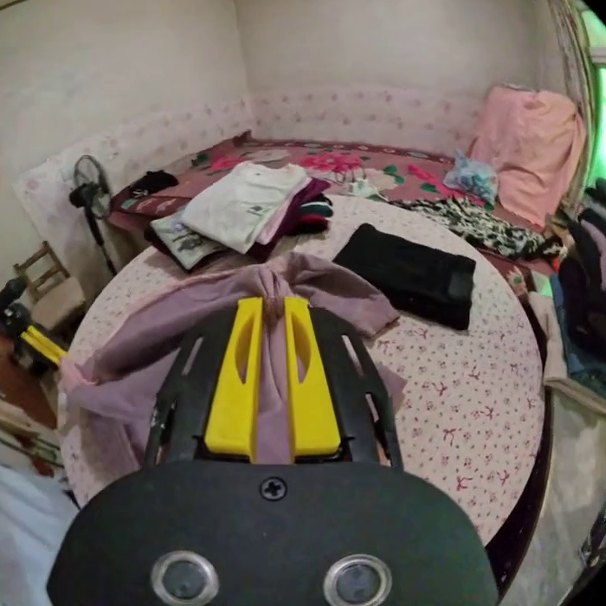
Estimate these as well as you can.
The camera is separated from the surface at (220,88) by 1873 mm.
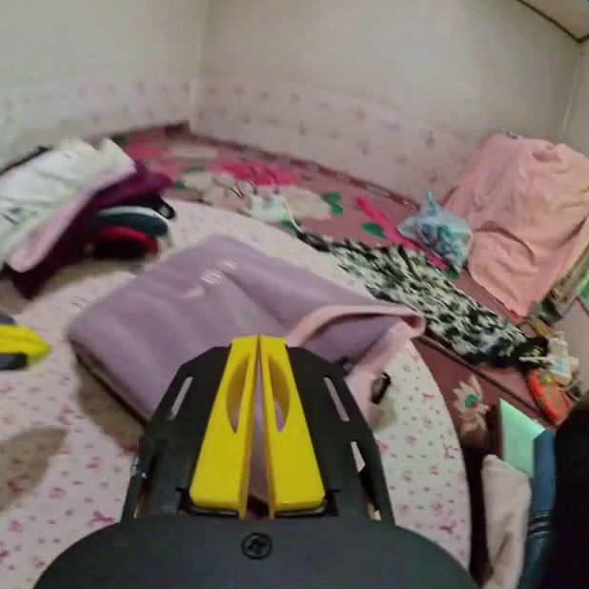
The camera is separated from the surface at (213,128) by 2328 mm.
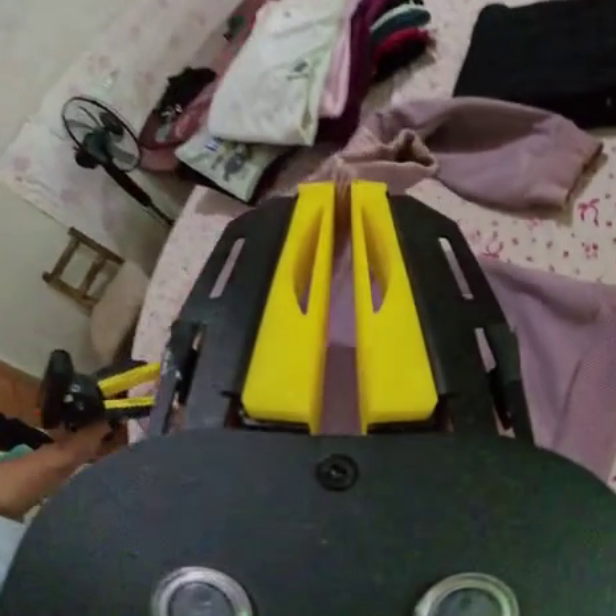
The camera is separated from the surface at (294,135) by 536 mm.
